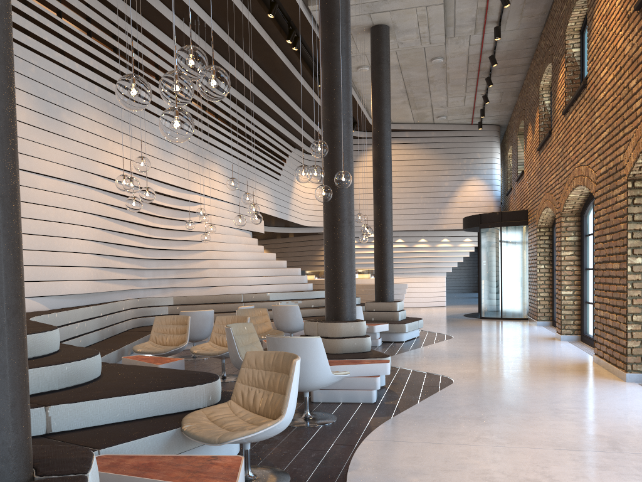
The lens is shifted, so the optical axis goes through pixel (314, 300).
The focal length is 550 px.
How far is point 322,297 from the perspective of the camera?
41.0 ft

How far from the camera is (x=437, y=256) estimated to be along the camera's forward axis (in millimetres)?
19886

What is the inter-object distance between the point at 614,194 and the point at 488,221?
8078 mm

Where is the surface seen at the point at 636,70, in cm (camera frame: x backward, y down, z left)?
(-566, -235, -329)

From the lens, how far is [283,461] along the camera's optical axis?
3.76 meters

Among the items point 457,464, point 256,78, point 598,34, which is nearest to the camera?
point 457,464

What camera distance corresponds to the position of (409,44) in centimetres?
1149

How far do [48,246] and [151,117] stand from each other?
3.31 metres

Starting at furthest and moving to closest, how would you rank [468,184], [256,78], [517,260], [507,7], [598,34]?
1. [468,184]
2. [517,260]
3. [256,78]
4. [507,7]
5. [598,34]

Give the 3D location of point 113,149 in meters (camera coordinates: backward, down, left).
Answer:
(-7.94, -2.18, 2.88)

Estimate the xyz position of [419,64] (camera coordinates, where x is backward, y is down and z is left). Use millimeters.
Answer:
(-13011, -5547, -2475)

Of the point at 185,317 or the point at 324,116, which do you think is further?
the point at 185,317

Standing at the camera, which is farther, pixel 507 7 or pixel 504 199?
pixel 504 199

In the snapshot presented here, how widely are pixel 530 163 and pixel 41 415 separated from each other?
42.1ft

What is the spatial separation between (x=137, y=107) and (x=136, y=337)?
622 cm

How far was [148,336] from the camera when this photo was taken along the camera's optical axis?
8896mm

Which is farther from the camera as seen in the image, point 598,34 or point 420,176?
point 420,176

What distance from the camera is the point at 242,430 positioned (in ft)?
10.6

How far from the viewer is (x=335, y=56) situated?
20.9ft

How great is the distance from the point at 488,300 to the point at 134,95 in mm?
13151

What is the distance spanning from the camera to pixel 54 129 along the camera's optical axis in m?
6.76

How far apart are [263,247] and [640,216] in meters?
8.46

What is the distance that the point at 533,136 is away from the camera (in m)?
12.7
